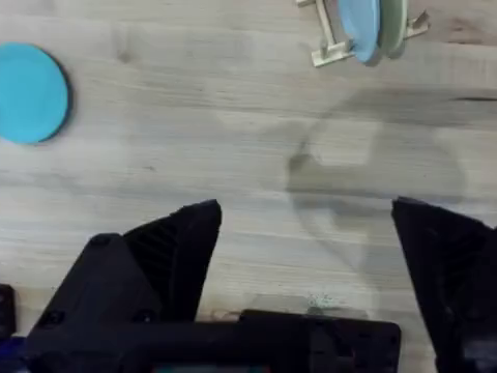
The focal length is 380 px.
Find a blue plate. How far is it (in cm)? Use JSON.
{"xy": [20, 83], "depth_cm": 44.4}
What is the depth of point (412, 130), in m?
0.434
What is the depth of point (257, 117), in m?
0.440
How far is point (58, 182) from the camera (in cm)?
46.4
